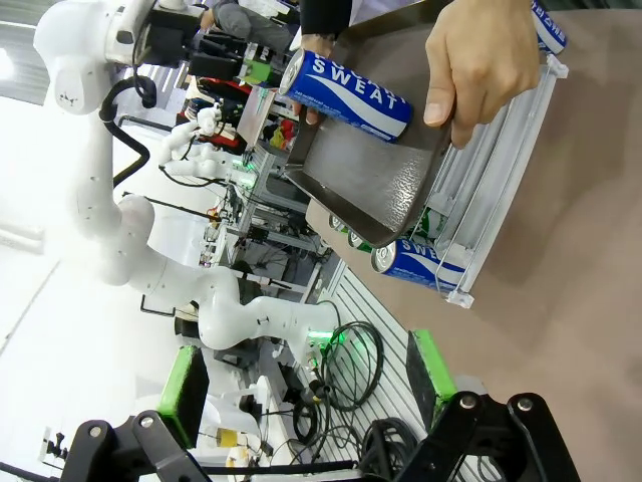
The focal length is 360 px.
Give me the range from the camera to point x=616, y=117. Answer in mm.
314 millimeters
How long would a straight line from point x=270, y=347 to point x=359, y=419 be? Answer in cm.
251.7 centimeters
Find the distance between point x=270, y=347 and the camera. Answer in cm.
325.6 centimeters
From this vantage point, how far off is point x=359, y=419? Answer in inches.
33.4 inches
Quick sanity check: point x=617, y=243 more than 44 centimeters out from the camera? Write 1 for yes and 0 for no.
0
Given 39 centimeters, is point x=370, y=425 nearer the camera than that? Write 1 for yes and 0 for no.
0
